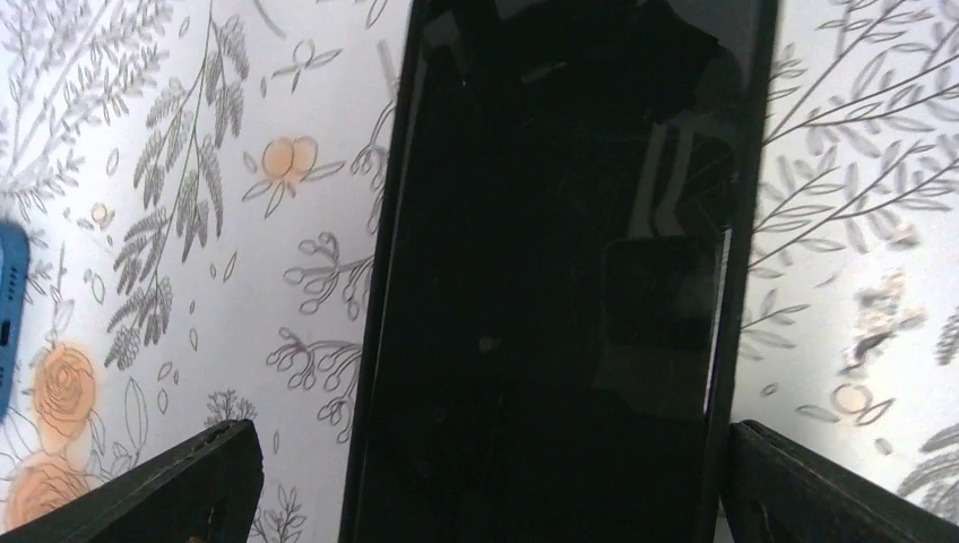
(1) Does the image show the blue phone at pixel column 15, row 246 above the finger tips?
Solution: Yes.
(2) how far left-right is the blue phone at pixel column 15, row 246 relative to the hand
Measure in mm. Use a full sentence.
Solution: Seen from the wrist camera, the blue phone at pixel column 15, row 246 is offset from the fingertips by 154 millimeters to the left.
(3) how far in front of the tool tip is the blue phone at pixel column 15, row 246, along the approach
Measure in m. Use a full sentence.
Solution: Along the gripper's pointing direction, the blue phone at pixel column 15, row 246 lies ahead of the fingertips by 0.07 meters.
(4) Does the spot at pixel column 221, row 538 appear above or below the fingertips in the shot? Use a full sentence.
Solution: The spot at pixel column 221, row 538 appears below the fingertips in the shot.
